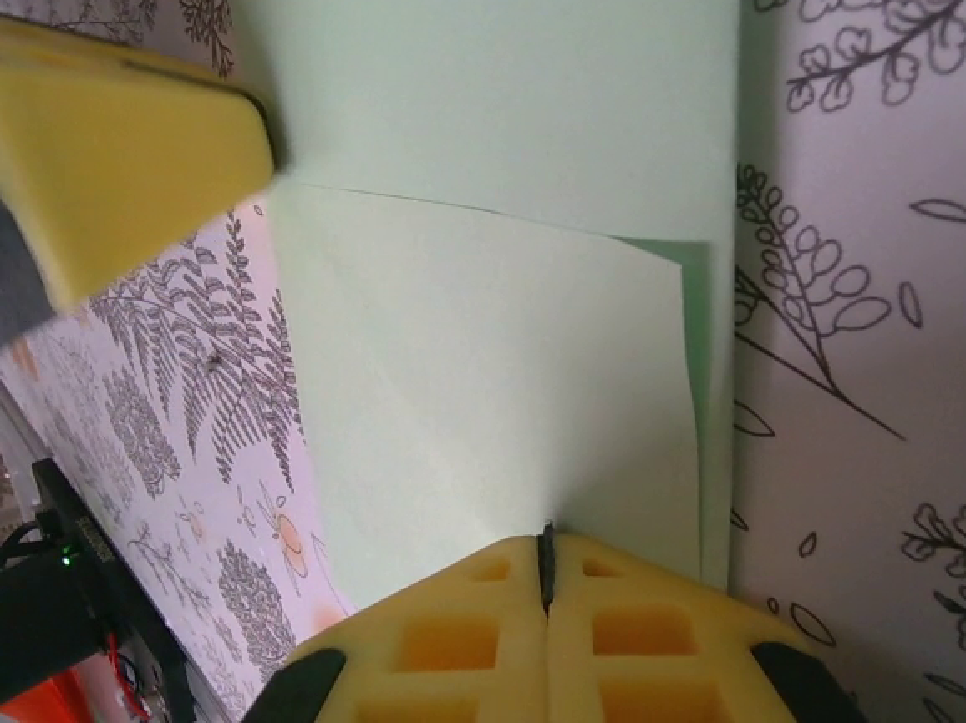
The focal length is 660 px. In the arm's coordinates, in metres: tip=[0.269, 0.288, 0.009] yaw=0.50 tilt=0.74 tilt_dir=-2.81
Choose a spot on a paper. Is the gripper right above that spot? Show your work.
Paper: at (492, 376)
Where the gripper would land: (557, 562)
Offset right in the image ≈ -0.012 m
Offset up in the image ≈ 0.027 m
Image right, in the arm's axes = (cos(yaw), sin(yaw)) = (cos(0.50), sin(0.50)) = (0.878, 0.479)
Image up, in the arm's axes = (-sin(yaw), cos(yaw)) = (-0.479, 0.878)
Move = offset right × image right + offset up × image up = -0.012 × (0.878, 0.479) + 0.027 × (-0.479, 0.878) = (-0.023, 0.018) m
Goal = tip + move = (0.269, 0.288) + (-0.023, 0.018) = (0.246, 0.306) m
Distance to move = √((-0.023)² + 0.018²) = 0.029 m
Lined up (within 0.02 m)? 0.029 ≥ 0.02, so no
